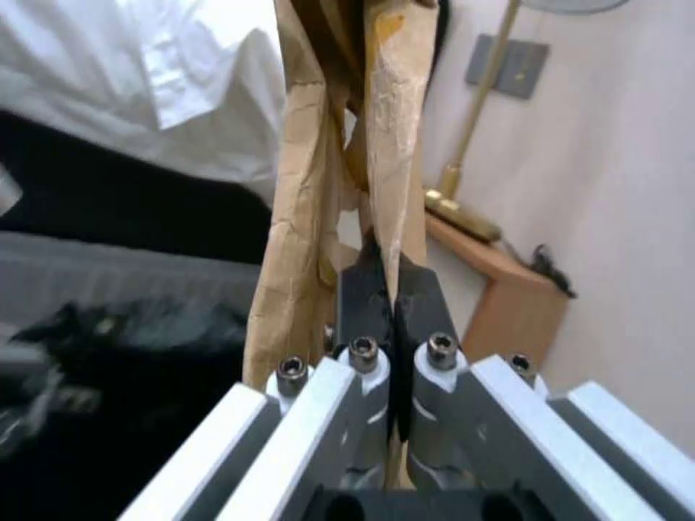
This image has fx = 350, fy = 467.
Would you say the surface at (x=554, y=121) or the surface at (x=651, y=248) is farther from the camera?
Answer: the surface at (x=554, y=121)
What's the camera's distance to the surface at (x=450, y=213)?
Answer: 565 millimetres
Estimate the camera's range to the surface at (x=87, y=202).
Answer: 560 millimetres
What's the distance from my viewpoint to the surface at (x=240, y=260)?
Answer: 770 millimetres
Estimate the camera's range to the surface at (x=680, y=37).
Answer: 600 millimetres
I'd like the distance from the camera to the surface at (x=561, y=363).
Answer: 674 millimetres
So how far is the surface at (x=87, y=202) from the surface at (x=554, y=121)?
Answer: 878 millimetres
